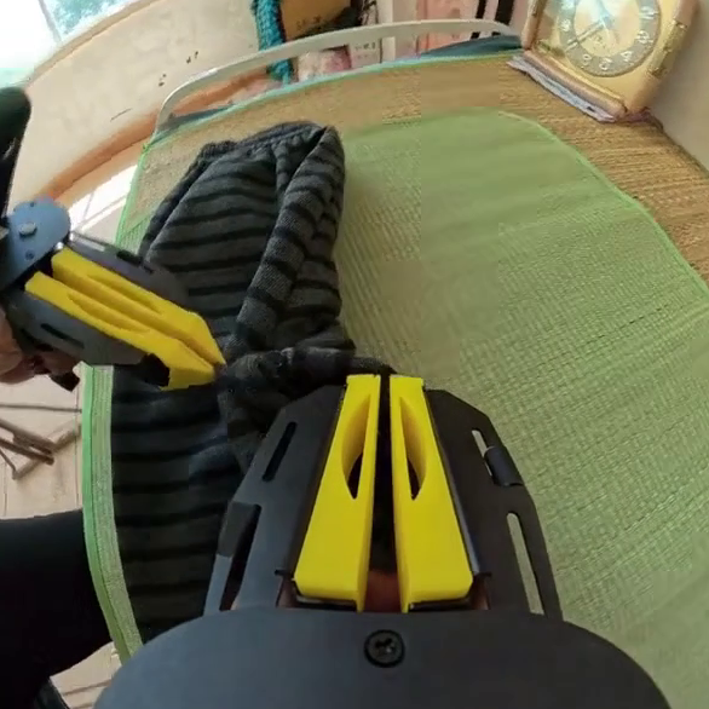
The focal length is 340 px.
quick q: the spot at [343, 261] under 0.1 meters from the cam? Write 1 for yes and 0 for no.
0
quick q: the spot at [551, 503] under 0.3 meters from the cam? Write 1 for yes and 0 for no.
1
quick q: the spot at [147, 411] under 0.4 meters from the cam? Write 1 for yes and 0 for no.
1
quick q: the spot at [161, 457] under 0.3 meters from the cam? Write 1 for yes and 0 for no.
1
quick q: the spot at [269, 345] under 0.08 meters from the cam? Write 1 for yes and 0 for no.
0
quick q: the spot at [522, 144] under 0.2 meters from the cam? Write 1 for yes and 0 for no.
0
